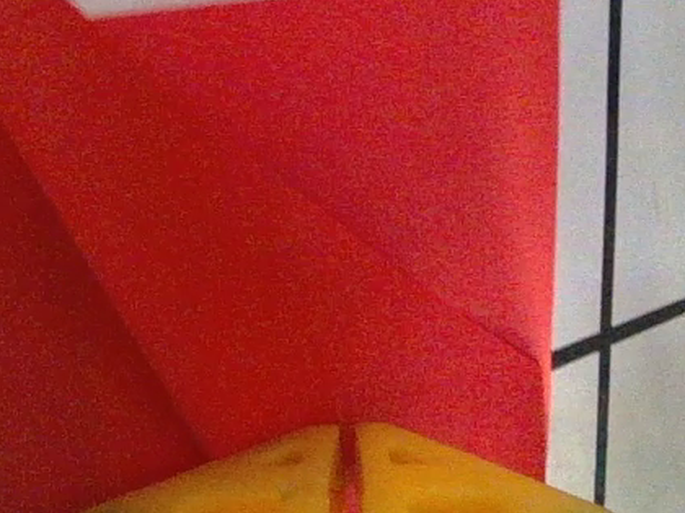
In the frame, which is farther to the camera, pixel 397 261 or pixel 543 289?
pixel 543 289

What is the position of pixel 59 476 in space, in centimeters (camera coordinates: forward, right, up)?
(7.3, -3.2, -2.5)

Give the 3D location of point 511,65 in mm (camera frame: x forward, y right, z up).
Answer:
(102, 27, 31)

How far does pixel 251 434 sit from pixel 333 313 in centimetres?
1.9

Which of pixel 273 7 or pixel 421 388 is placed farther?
pixel 421 388

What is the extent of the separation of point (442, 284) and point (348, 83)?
34mm

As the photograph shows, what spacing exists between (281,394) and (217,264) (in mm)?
20

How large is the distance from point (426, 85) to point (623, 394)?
0.283 feet

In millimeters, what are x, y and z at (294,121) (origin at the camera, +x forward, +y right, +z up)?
(82, -6, 17)

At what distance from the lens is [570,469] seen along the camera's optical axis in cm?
13.3

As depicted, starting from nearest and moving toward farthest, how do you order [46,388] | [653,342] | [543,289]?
[46,388]
[543,289]
[653,342]

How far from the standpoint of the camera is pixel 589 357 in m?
0.130

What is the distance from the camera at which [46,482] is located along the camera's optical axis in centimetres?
7.3

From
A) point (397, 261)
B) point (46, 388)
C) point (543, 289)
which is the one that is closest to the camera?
point (46, 388)

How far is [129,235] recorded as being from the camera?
71 millimetres

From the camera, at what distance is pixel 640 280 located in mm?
136

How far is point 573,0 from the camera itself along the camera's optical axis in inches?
4.30

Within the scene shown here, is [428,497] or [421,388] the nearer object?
[428,497]

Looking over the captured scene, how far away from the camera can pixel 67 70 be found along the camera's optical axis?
0.217 feet

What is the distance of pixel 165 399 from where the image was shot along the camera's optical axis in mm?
78

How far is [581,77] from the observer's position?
0.114m

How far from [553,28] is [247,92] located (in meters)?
0.059
